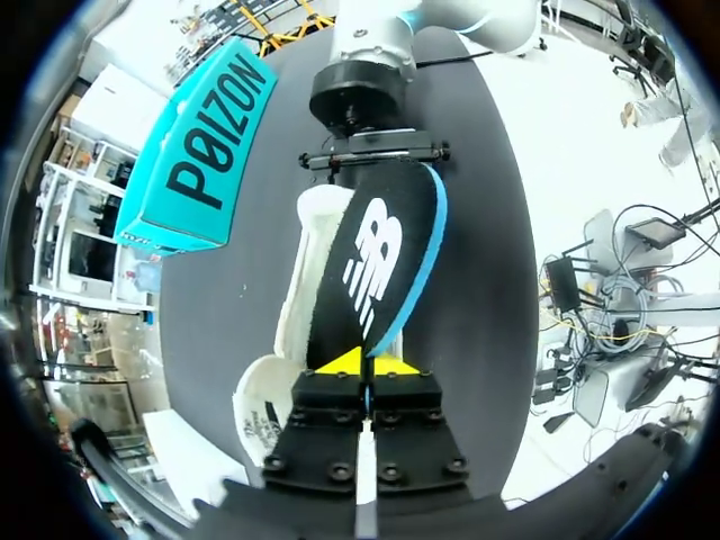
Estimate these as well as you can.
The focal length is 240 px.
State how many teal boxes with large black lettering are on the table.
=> One teal box.
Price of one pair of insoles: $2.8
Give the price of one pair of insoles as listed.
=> $2.8
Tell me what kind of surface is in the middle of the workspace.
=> It is a dark grey tabletop.
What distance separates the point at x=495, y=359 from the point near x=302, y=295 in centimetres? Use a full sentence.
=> The segment joining the point at x=495, y=359 and the point near x=302, y=295 has a length of 18.2 cm.
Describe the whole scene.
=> A gripper with yellow tips holds a black insole with a white logo and a blue edge above a dark table. A pale, long object lies beneath the insole, and a teal box stands to the left. Another robot arm reaches in from the top, with shelves on the left and tangled cables on the right.
